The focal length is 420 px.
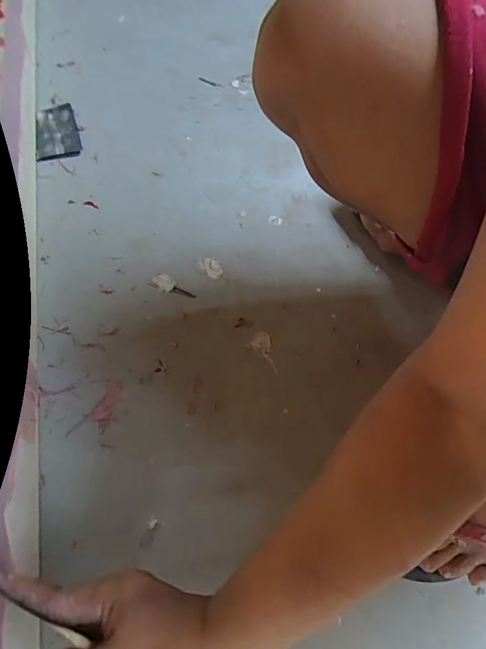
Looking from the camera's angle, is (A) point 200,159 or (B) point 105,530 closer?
(B) point 105,530

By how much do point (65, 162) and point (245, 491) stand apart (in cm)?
52.4

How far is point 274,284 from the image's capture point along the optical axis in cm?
54.6

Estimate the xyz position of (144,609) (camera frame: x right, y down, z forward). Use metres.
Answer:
(-0.058, 0.169, 0.248)

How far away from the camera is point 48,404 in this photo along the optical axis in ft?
1.471

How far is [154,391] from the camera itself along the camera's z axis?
18.35 inches

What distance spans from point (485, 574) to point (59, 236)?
608 mm

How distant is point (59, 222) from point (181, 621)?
0.499 metres

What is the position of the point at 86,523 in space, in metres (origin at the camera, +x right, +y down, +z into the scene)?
(-0.149, 0.190, 0.401)

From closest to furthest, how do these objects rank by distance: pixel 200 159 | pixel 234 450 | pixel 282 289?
pixel 234 450, pixel 282 289, pixel 200 159

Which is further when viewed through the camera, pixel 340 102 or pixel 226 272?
pixel 226 272

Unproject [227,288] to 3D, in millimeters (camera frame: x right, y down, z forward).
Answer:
(-20, -46, 537)

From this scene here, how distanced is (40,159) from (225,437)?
48.7 cm

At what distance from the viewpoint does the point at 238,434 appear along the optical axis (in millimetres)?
449

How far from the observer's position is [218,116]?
688 mm

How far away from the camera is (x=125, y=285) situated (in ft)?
1.747

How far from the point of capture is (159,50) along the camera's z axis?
0.739 meters

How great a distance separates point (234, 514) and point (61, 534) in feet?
0.532

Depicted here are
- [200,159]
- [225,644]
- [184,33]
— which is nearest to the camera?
[225,644]

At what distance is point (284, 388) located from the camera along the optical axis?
0.479m

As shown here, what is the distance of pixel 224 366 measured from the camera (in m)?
0.485

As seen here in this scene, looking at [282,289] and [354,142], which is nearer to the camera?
[354,142]

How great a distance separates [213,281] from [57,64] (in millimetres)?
510
